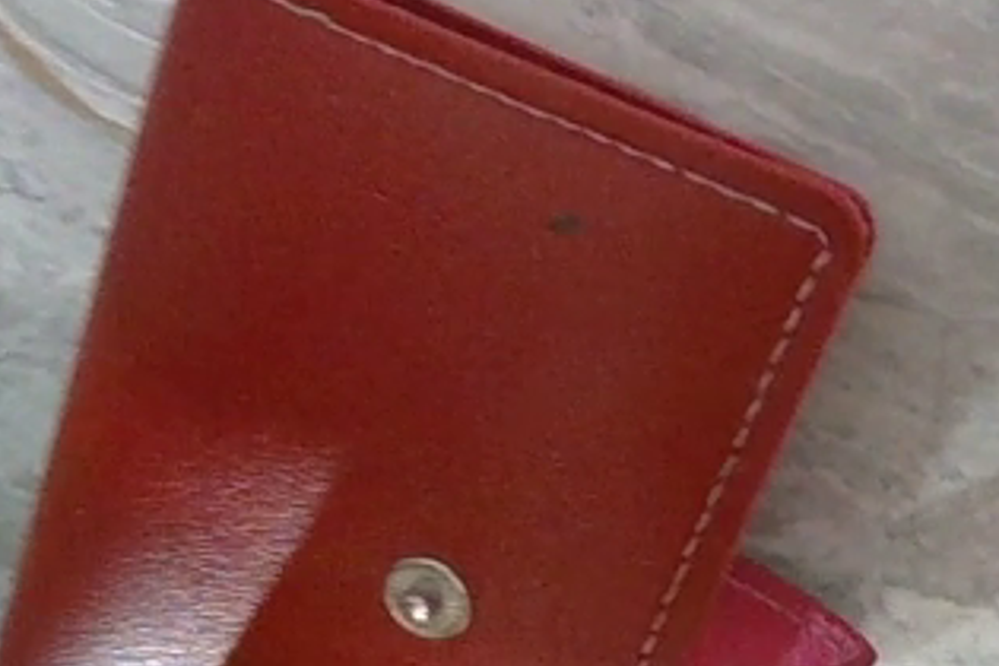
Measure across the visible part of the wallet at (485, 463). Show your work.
Physical span ≈ 7.1 cm
Edges: (80, 350), (740, 534)
Span in pixels = √((740 − 80)² + (534 − 350)²) = 685 px
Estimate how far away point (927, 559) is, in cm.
12.9
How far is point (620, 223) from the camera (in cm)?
11.0
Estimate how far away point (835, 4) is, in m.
0.122
